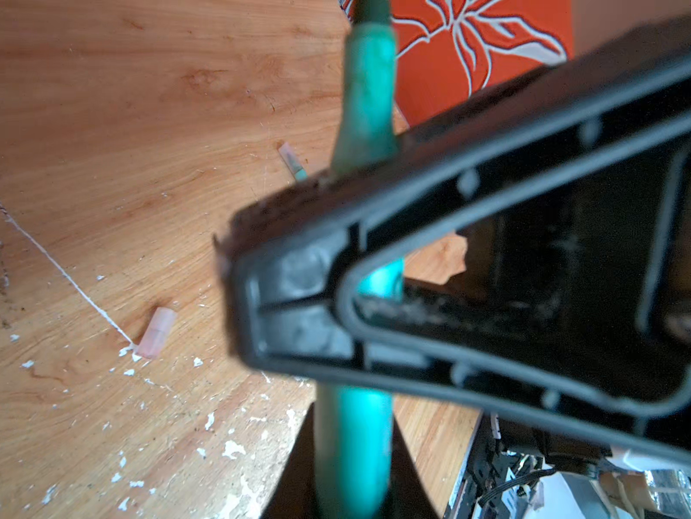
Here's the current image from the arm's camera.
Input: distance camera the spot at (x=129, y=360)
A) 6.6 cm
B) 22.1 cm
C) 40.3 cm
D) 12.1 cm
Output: B)
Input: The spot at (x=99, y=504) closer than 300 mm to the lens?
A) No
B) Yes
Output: B)
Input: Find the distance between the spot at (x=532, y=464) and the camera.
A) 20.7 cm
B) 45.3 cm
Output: B)
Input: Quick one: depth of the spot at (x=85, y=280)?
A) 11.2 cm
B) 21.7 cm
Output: B)
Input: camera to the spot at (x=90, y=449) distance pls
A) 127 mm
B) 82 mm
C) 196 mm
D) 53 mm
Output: C)
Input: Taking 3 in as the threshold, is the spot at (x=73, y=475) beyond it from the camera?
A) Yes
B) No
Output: A)
